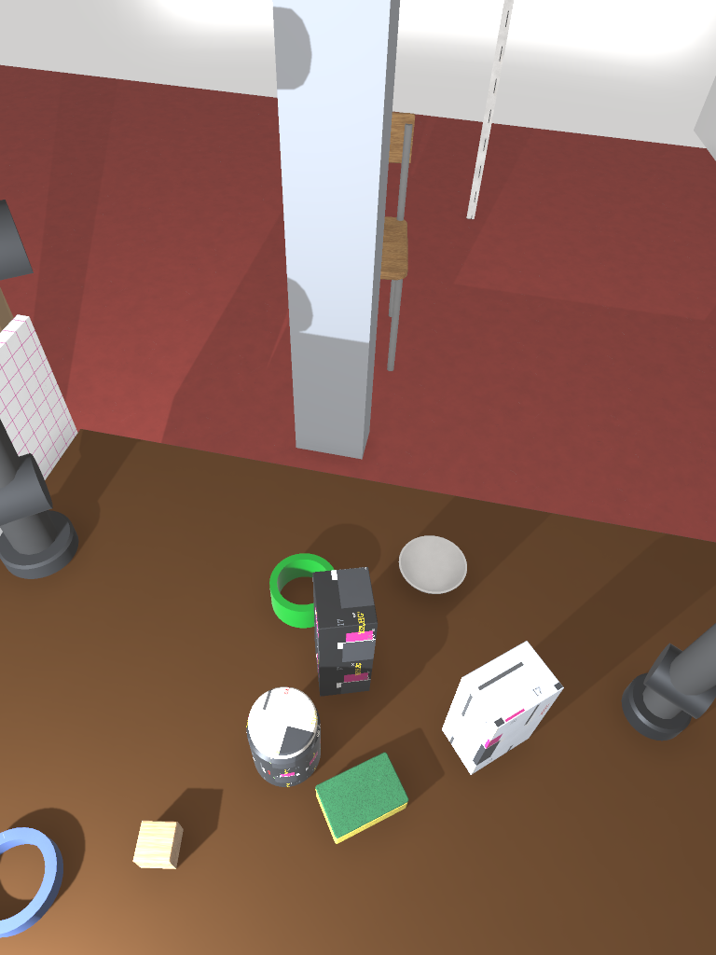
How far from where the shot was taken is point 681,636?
943 millimetres

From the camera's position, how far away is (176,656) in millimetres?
895

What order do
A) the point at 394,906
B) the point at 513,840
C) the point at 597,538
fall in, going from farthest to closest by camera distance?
the point at 597,538
the point at 513,840
the point at 394,906

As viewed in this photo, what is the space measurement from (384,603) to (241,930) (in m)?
0.434

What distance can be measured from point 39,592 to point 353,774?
53.4cm

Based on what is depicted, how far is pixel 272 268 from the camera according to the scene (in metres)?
3.152

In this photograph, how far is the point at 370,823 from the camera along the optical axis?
0.748 metres

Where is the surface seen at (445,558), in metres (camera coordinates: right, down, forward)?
(0.137, 0.127, 1.008)

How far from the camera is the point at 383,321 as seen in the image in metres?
2.902

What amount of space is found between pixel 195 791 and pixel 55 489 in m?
0.562

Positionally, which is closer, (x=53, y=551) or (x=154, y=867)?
(x=154, y=867)

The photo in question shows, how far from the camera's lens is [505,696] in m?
0.703

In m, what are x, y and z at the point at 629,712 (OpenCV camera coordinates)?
(0.359, 0.311, 0.846)

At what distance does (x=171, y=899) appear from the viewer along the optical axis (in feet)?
2.329

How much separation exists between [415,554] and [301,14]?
116.1 centimetres

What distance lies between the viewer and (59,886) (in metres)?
0.711
